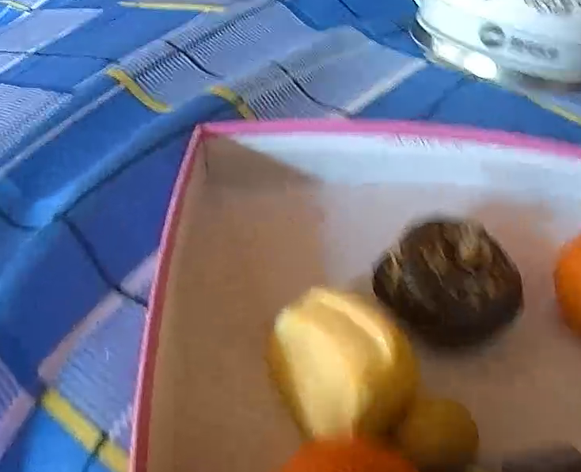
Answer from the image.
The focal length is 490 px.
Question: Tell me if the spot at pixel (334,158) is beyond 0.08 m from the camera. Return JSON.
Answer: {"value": true}

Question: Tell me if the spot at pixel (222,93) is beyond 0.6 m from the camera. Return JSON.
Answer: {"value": false}

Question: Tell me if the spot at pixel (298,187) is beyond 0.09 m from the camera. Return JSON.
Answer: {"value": true}

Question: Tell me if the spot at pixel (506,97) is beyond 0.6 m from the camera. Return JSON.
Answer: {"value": false}

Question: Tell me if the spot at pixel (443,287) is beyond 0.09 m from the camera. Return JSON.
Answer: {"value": true}

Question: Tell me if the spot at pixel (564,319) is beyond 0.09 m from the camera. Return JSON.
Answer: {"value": true}

